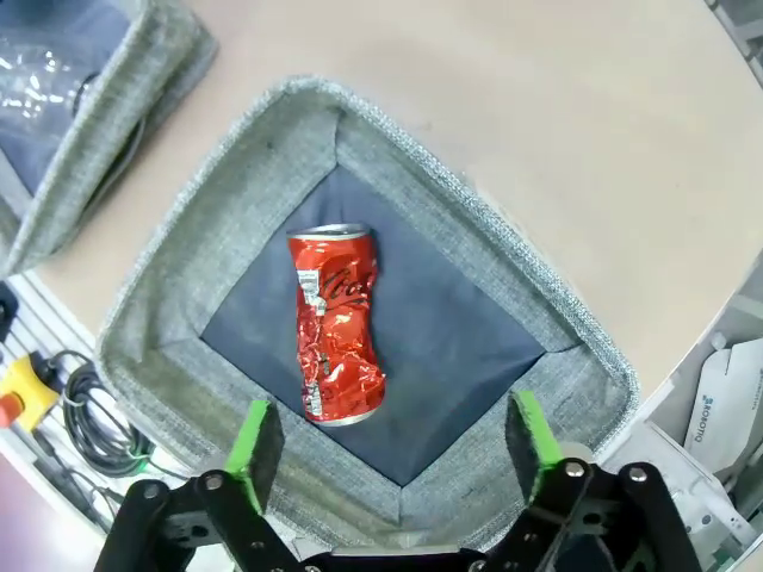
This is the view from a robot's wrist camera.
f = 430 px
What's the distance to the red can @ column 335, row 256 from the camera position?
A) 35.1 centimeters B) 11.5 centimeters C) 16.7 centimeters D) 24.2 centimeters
D) 24.2 centimeters

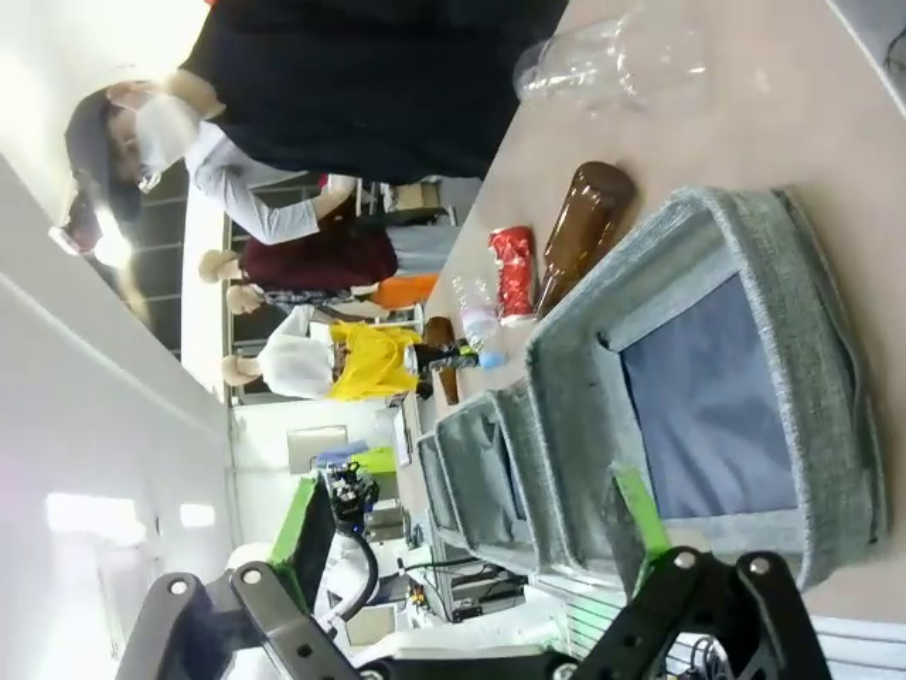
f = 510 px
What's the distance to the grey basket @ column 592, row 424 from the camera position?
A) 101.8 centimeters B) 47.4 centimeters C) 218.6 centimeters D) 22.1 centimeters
B) 47.4 centimeters

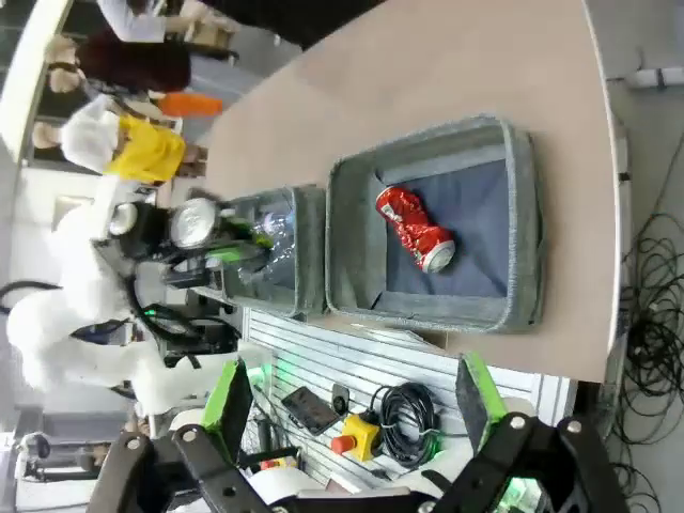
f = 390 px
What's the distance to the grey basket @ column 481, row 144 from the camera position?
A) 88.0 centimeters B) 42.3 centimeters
B) 42.3 centimeters

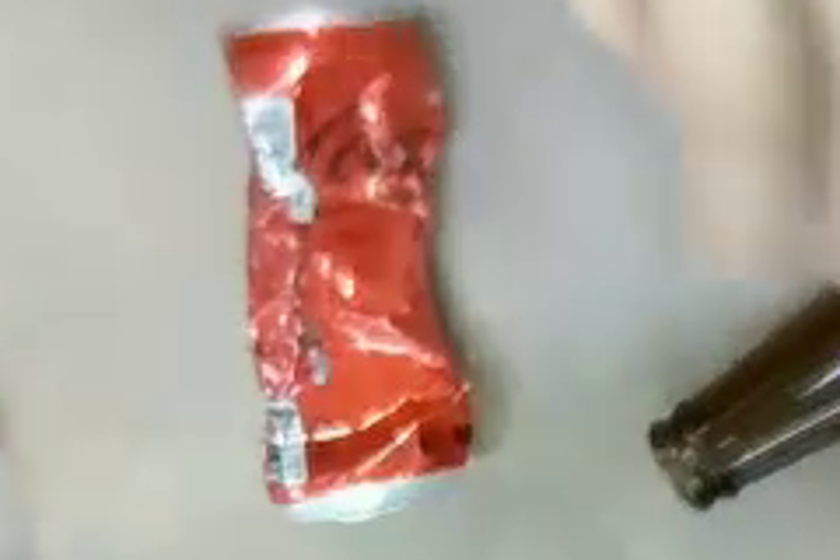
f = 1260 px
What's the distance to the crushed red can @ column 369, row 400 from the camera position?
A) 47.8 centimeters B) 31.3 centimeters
B) 31.3 centimeters

